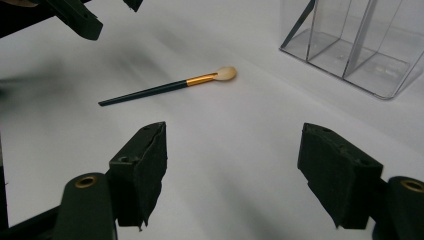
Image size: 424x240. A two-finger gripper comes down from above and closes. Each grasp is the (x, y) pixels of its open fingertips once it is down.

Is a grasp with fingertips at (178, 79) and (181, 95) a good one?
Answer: Yes

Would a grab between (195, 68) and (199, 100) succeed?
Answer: Yes

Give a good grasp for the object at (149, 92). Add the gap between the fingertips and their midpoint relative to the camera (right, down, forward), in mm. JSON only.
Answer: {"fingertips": [[166, 98], [168, 81]], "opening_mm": 29, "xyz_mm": [-49, -35, 245]}

